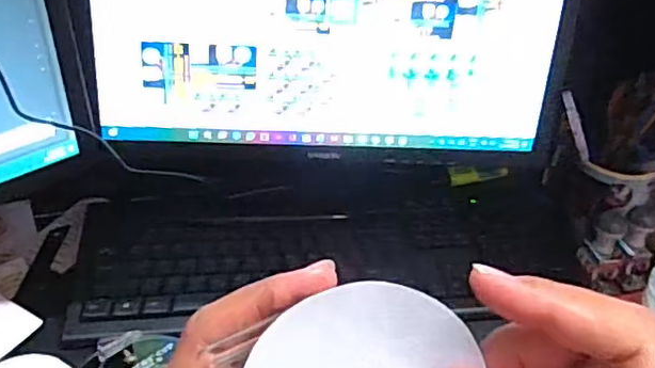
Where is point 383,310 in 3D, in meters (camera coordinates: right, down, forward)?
(0.016, 0.036, 0.186)

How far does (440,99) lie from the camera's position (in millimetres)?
594

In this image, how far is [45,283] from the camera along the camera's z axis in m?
0.562

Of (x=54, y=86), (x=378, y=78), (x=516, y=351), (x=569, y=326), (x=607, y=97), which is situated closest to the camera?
(x=569, y=326)

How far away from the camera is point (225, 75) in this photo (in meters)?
0.569

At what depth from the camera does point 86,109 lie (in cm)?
55.0

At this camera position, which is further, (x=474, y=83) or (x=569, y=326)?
(x=474, y=83)

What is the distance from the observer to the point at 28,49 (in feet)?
1.645

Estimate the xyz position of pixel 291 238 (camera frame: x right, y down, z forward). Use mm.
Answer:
(-33, 49, 593)

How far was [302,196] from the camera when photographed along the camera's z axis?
2.077 ft

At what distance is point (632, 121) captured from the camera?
25.22 inches

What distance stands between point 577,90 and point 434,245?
0.238 metres

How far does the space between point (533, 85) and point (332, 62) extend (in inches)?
7.61

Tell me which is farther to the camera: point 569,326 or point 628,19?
point 628,19

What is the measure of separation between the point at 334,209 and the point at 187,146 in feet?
0.517

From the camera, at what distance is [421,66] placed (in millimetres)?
579

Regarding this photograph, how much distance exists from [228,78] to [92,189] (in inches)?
8.22

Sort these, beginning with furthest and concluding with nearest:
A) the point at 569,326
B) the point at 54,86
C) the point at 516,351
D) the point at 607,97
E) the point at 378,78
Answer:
the point at 607,97, the point at 378,78, the point at 54,86, the point at 516,351, the point at 569,326

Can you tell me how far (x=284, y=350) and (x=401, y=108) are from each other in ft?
1.434

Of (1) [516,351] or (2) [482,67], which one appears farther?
(2) [482,67]

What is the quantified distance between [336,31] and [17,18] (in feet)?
0.857

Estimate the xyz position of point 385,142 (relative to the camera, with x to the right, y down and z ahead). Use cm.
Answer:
(5.6, -4.1, 60.9)

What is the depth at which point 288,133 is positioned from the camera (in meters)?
0.601
